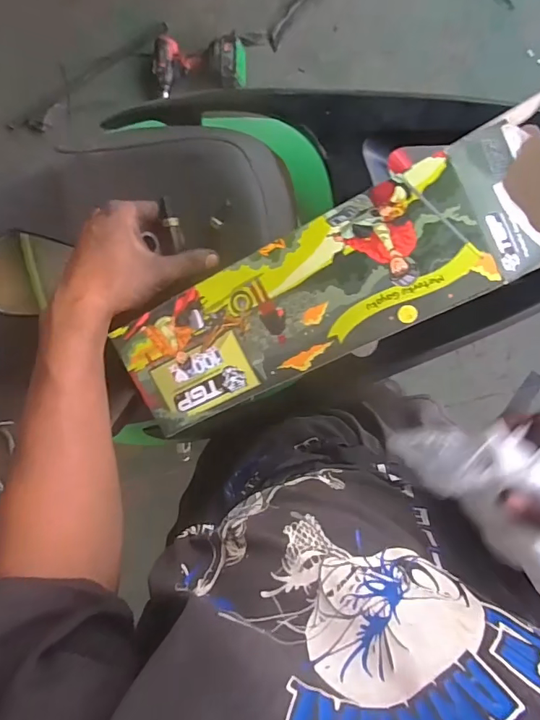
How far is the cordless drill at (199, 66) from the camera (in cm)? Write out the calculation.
Opposite edges: (151, 65), (246, 65)
Real span ≈ 24.4 cm
Apparent span = 246 - 151 = 95 px
Focal length ≈ 470 px
Distance = focal length * real span / apparent span = 470 * 24.4 / 95 = 120.7 cm
